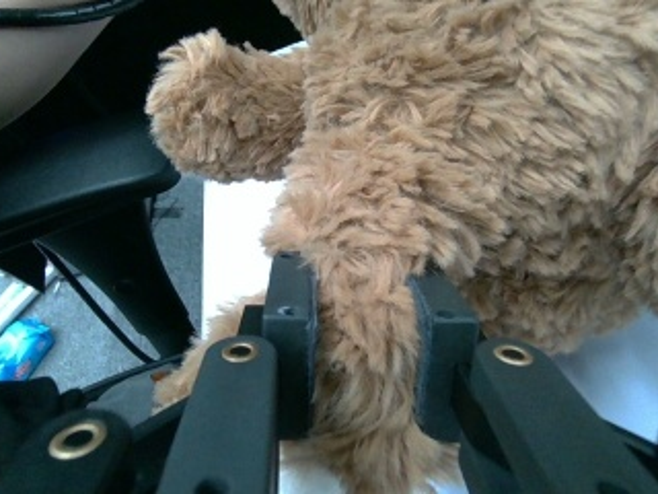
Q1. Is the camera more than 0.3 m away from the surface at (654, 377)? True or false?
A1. False

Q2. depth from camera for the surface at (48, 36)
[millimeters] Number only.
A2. 277

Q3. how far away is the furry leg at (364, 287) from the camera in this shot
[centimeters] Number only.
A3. 8.7

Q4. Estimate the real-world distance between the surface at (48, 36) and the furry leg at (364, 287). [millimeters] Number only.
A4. 303

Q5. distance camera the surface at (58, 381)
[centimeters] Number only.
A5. 109.3

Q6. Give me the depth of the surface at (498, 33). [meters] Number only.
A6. 0.091

